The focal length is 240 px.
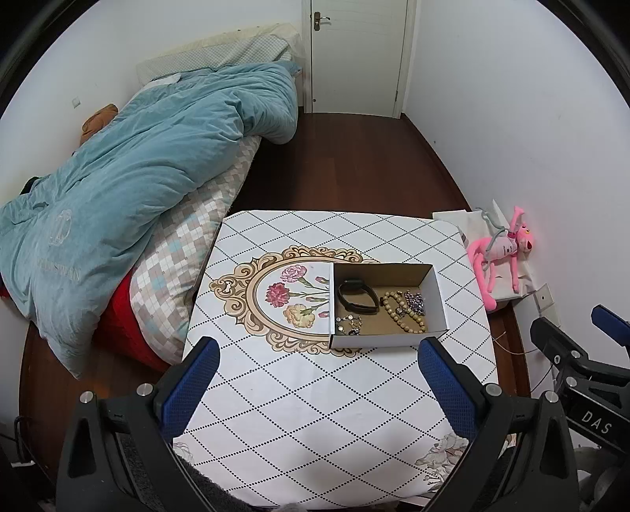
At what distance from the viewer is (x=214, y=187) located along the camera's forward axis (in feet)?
1.889

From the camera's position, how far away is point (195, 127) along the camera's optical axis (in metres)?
0.489

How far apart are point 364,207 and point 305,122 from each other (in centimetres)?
117.1

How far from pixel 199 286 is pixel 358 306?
32.9 centimetres

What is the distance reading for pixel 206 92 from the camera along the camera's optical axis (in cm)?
84.9

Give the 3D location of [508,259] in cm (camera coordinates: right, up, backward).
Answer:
(75.2, 3.2, -73.3)

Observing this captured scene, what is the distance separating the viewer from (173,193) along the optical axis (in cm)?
43.1

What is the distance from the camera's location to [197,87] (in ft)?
2.767

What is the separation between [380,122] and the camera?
6.062 feet

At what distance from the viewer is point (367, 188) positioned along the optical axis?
1282 millimetres

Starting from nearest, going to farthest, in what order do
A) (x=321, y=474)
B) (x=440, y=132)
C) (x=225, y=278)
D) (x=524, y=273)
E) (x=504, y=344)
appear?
(x=321, y=474) < (x=225, y=278) < (x=524, y=273) < (x=504, y=344) < (x=440, y=132)

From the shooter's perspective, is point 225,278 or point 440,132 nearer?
point 225,278

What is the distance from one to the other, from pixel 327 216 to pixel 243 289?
0.803 ft

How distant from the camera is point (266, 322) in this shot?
39.4 centimetres

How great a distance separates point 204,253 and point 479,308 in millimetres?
589

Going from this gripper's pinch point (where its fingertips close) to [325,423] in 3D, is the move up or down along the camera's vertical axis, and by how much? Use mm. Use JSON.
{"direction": "down", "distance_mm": 193}

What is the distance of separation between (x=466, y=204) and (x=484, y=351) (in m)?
1.067

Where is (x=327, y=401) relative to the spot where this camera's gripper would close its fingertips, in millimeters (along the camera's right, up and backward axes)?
(16, -165, -192)

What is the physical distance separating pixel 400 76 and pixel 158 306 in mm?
2377

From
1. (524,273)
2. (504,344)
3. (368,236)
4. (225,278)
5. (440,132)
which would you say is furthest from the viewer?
(440,132)

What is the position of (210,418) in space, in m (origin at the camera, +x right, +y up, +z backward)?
(-0.168, -0.235, -0.297)

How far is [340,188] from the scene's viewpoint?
1280 mm

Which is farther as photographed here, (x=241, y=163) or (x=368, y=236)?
(x=241, y=163)

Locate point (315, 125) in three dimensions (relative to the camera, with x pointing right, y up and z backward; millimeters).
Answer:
(-13, 1184, -1762)

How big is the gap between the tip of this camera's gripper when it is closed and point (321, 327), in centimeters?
26.7

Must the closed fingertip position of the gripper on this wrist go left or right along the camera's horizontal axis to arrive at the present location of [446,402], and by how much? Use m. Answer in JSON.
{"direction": "right", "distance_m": 0.049}

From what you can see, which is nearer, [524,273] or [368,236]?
[368,236]
